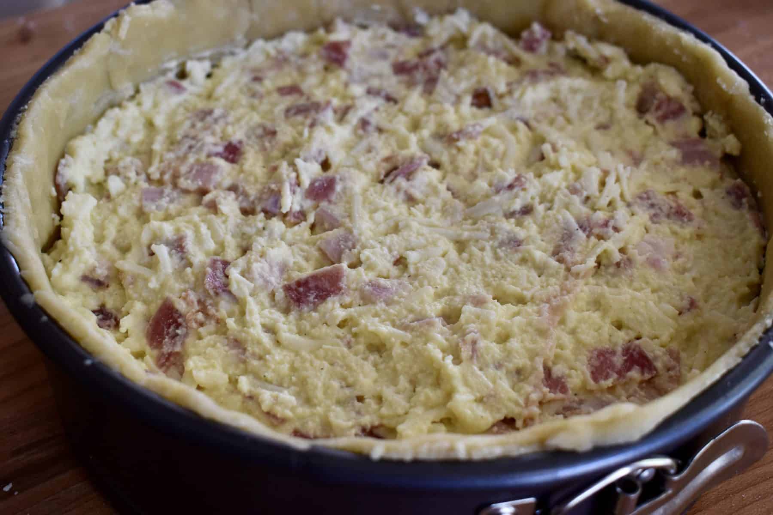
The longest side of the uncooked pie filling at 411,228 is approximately 22.2 centimetres.
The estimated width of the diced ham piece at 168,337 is 1.1 centimetres.
